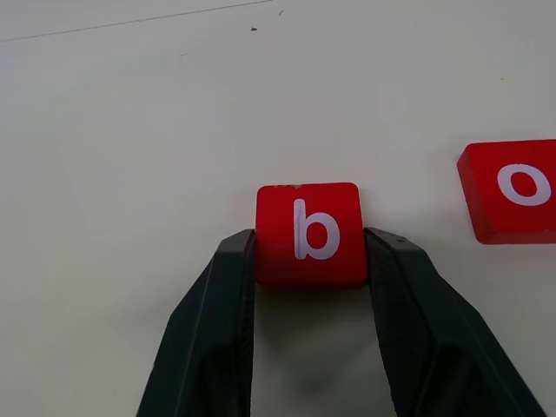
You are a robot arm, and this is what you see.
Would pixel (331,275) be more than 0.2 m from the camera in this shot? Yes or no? no
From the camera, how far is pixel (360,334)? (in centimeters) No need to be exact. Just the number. 10
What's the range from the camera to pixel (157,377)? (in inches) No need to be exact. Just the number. 2
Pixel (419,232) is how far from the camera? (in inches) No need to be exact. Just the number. 4
